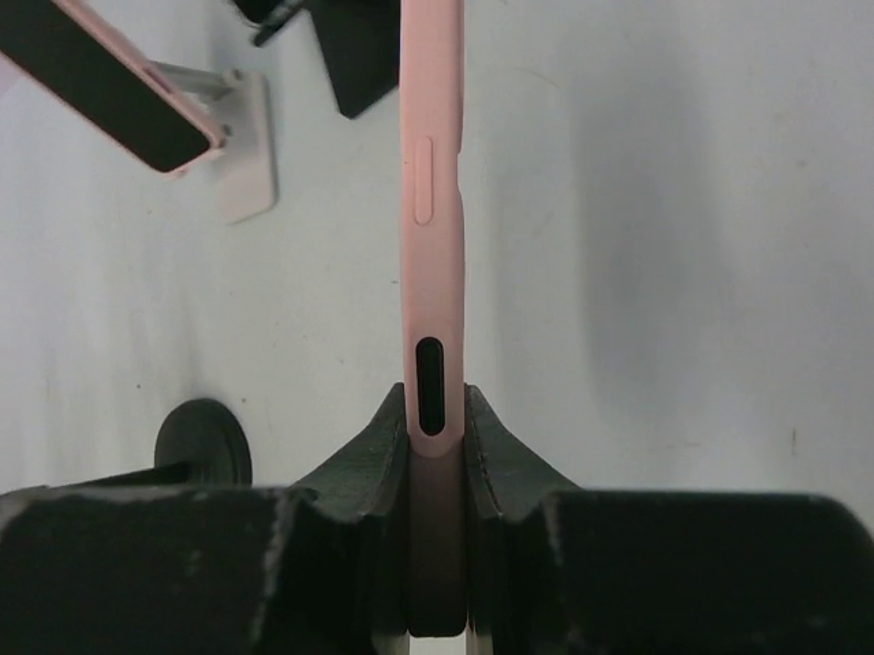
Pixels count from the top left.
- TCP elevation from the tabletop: 15.1 centimeters
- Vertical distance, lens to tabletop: 27.8 centimeters
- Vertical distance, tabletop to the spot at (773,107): 0.0 centimeters
